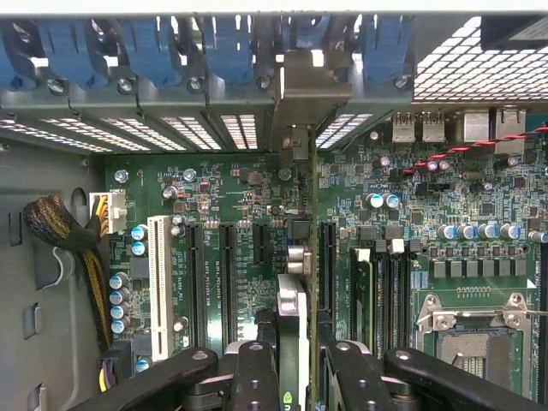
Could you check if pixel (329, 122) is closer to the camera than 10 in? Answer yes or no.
yes
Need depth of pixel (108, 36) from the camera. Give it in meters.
The depth is 0.09 m.
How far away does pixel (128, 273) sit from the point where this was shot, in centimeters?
Approximately 21 cm.
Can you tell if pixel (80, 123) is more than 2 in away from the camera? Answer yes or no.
yes
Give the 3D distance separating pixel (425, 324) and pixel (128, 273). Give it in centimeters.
19 cm
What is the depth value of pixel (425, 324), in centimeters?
It's about 21 cm away.
